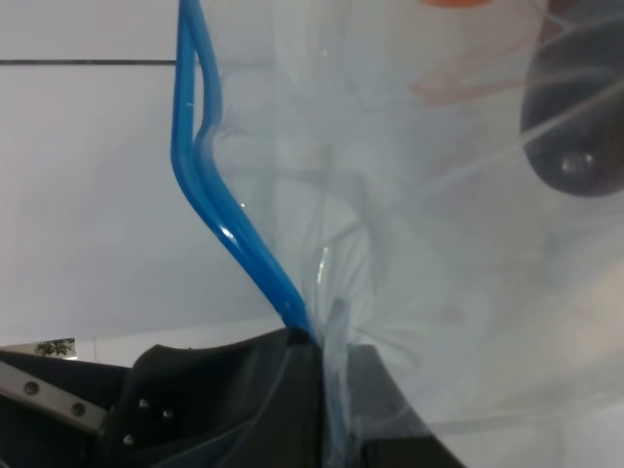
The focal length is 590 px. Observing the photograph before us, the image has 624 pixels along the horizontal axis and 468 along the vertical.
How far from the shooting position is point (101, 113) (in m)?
0.491

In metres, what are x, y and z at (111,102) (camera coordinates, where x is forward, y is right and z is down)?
(0.490, -0.166, -0.108)

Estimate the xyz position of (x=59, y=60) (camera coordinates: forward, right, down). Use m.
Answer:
(0.472, -0.200, -0.137)

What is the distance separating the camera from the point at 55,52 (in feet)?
1.542

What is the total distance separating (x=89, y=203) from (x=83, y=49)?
0.124 meters

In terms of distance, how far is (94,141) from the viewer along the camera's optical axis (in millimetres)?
495

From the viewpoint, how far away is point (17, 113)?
48.0cm

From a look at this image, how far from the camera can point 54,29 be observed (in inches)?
18.31

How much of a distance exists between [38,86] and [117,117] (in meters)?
0.064

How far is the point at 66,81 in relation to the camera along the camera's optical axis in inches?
19.00

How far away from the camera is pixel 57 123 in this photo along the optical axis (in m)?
0.487

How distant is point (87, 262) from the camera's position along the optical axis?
1.679 ft

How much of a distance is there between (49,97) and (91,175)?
7.0cm

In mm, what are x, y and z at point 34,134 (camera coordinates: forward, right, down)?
(485, -226, -82)

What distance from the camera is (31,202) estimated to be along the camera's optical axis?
49.2 cm
